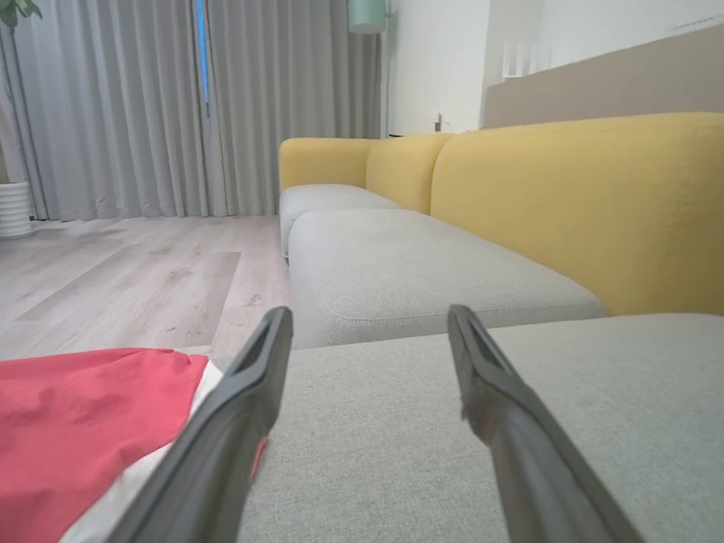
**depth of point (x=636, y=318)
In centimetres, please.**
approximately 56.5 centimetres

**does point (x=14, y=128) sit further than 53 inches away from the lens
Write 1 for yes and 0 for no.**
1

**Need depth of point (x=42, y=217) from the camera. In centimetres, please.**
approximately 318.4 centimetres

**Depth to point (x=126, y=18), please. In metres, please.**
approximately 3.009 metres

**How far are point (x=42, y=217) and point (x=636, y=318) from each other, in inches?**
approximately 158.6 inches

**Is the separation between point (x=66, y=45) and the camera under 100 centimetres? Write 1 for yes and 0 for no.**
0

